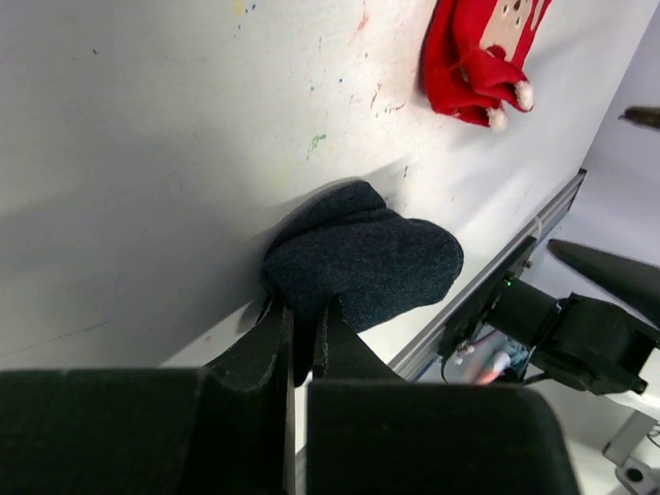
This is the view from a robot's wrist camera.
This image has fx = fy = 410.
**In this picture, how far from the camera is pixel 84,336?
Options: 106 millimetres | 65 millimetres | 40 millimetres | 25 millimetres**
106 millimetres

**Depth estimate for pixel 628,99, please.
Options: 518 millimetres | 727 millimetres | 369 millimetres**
518 millimetres

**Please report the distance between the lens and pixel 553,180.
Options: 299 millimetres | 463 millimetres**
463 millimetres

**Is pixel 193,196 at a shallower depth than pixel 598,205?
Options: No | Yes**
Yes

